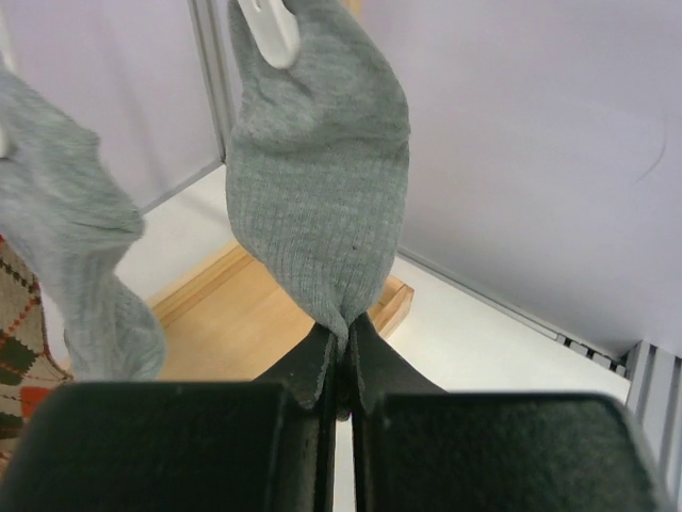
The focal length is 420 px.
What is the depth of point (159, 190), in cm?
70.5
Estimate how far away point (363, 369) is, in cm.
9.1
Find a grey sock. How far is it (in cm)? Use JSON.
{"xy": [318, 155], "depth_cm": 11.8}
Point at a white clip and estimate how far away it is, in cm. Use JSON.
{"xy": [273, 26], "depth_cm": 10.6}
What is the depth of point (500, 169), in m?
0.51
